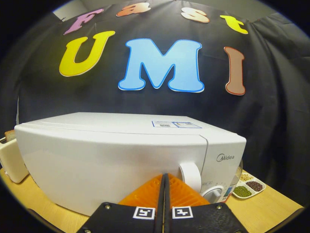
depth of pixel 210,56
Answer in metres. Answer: about 0.46 metres
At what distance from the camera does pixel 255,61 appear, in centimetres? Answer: about 47 centimetres
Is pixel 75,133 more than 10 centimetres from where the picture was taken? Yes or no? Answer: yes
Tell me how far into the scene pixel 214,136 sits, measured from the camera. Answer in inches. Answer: about 5 inches
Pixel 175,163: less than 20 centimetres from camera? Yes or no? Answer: yes
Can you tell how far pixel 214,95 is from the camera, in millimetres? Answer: about 472 millimetres
